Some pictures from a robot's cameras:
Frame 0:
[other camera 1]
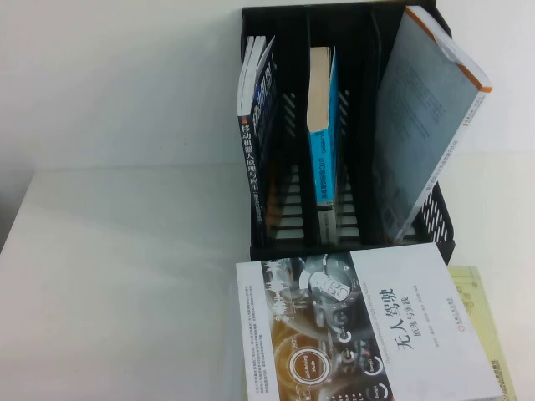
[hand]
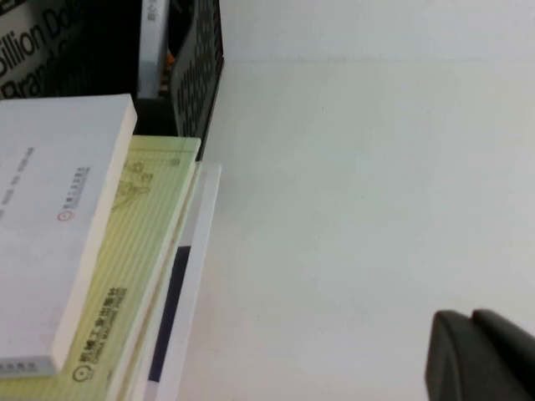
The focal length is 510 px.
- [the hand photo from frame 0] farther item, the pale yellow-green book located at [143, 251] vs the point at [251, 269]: The point at [251, 269]
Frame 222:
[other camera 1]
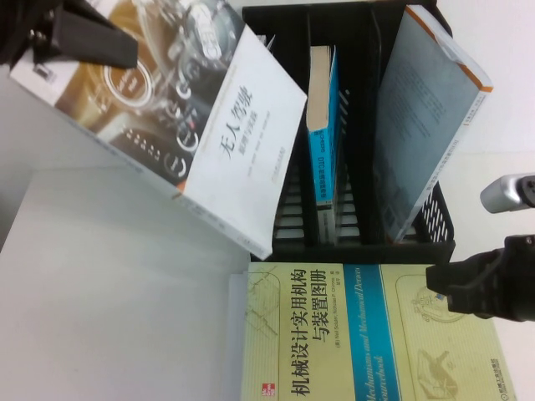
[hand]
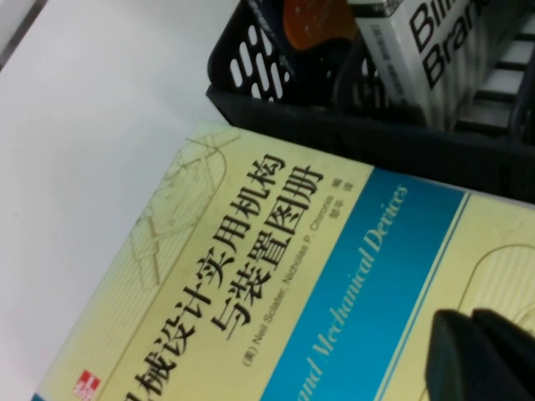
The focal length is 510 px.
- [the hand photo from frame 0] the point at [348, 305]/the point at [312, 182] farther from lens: The point at [312, 182]
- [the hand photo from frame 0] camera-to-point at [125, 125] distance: 286 mm
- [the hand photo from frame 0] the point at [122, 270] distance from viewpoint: 223 mm
